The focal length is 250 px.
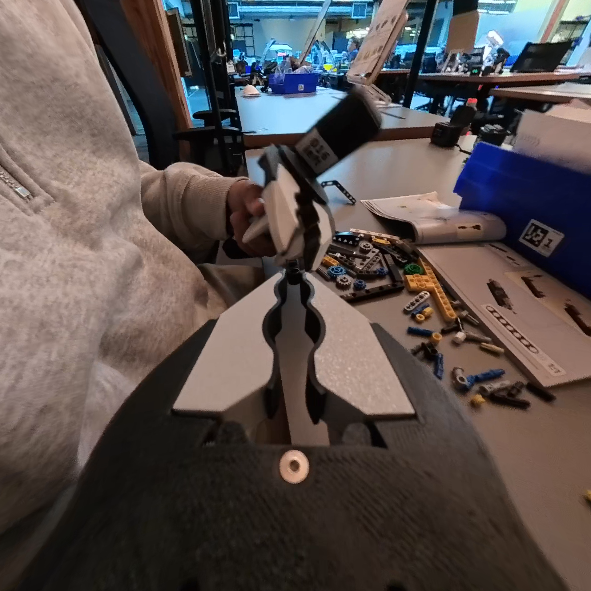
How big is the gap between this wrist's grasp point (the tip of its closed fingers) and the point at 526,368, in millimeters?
203

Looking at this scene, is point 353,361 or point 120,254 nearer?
point 353,361

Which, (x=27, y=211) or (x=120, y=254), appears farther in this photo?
(x=120, y=254)

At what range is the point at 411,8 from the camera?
4282 millimetres

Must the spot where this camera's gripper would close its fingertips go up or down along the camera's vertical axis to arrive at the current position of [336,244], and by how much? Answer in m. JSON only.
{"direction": "up", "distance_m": 0.057}

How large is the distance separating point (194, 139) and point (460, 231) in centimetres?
95.3

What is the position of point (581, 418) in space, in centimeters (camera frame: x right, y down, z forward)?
(20.0, 8.6, 17.4)

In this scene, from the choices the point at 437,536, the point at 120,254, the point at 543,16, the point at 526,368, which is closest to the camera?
the point at 437,536

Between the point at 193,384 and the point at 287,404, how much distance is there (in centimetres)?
12.9

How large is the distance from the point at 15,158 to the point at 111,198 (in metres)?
0.053

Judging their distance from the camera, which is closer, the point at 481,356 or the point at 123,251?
the point at 123,251

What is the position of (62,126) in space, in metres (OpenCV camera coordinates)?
(-0.138, -0.100, 0.147)

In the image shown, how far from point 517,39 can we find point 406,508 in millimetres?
7156

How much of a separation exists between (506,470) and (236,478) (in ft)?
0.624

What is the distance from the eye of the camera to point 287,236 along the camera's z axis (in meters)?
0.164

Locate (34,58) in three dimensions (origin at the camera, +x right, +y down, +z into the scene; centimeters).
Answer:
(-13.9, -12.6, 13.2)

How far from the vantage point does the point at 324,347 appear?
83 mm

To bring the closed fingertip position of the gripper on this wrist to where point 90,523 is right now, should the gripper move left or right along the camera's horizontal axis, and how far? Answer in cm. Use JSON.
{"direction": "left", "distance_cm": 3.8}

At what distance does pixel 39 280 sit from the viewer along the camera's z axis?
0.349 ft

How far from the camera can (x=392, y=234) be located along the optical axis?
36.2 cm

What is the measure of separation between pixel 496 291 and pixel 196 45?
387.7cm

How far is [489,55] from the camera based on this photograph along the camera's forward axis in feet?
13.312

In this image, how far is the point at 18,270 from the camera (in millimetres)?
101

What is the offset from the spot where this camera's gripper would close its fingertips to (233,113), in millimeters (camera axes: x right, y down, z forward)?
(-315, -906, 1101)

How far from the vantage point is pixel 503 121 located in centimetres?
200.1

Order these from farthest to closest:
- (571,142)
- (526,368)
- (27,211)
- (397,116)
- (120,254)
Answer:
(397,116) > (571,142) > (526,368) > (120,254) > (27,211)

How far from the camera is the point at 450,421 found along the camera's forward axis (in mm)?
62
